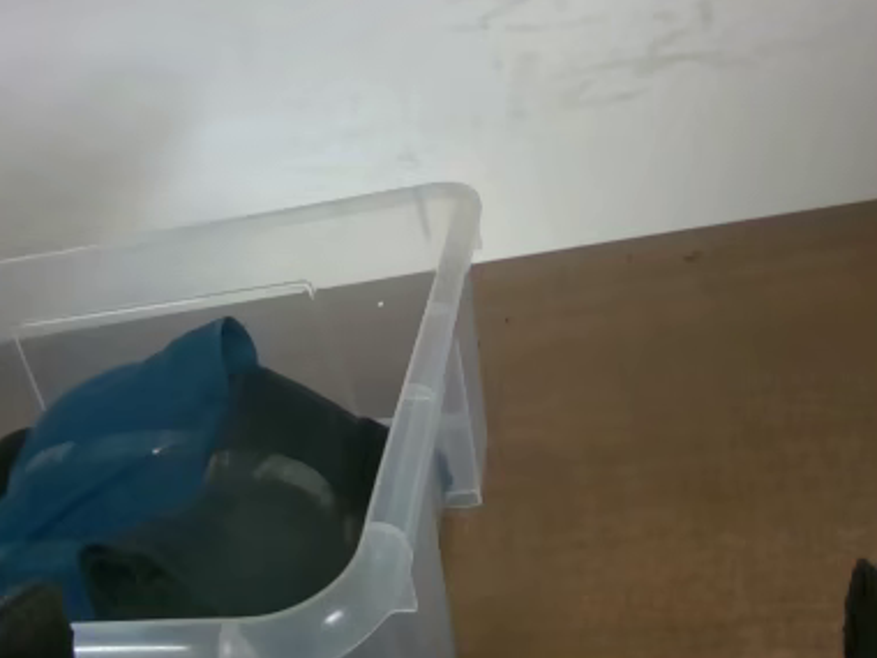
Q: How much more must the gripper move forward for its fingers to be level with the blue garment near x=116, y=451? Give it in millimeters. Digits only.
A: 215
Q: With respect to the gripper, is the blue garment located on the left or on the right?
A: left
